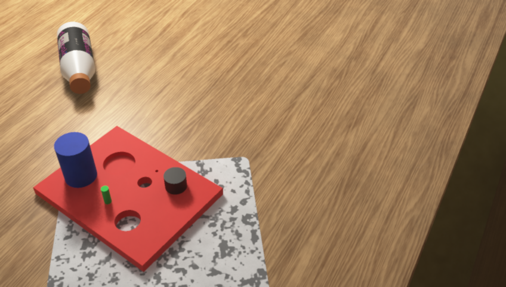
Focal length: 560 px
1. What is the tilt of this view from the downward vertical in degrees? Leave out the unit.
45
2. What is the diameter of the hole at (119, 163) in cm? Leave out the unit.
4
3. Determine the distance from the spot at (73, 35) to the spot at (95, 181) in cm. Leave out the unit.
29
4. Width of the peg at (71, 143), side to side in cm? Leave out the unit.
4
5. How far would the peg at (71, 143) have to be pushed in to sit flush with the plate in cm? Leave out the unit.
6
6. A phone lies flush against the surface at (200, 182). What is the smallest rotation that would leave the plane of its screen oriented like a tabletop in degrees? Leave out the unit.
0
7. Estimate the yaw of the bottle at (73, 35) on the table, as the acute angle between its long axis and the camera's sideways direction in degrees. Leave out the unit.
73
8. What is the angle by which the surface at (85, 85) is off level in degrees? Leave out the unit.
90
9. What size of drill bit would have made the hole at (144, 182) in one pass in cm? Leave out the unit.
2
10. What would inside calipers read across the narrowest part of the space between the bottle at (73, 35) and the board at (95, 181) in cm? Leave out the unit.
9
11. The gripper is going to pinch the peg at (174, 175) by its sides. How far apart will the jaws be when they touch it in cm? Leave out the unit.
3
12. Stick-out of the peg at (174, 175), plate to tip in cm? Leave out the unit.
2
